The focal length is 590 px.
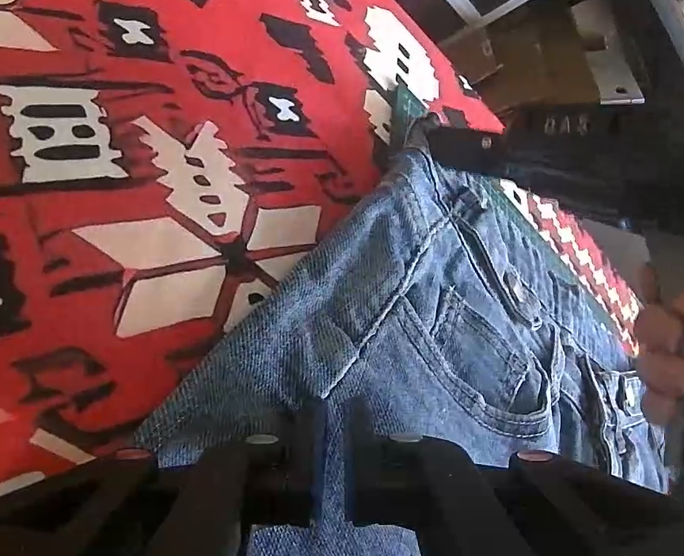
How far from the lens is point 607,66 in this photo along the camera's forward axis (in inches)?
53.39

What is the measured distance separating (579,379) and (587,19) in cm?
139.9

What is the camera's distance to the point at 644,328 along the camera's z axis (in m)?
0.21

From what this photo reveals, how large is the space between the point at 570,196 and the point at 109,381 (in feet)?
0.61

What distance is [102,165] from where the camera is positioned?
0.504 feet

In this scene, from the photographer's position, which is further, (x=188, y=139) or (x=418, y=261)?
(x=418, y=261)

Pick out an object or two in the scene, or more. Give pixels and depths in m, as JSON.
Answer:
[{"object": "jeans", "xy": [446, 325], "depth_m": 0.236}]

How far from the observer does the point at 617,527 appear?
0.246 feet

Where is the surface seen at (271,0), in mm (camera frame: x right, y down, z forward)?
(-33, -129, 251)

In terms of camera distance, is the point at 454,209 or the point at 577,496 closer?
the point at 577,496

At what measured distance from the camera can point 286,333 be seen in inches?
6.89

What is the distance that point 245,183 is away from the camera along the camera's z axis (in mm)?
196

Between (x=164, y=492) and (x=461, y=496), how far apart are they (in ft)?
0.15

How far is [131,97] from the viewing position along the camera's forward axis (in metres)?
0.17

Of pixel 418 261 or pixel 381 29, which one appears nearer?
pixel 418 261

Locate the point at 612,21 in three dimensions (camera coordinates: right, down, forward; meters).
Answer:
(0.740, -0.700, 1.383)

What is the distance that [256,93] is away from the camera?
218 millimetres

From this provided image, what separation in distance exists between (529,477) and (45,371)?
0.10 m
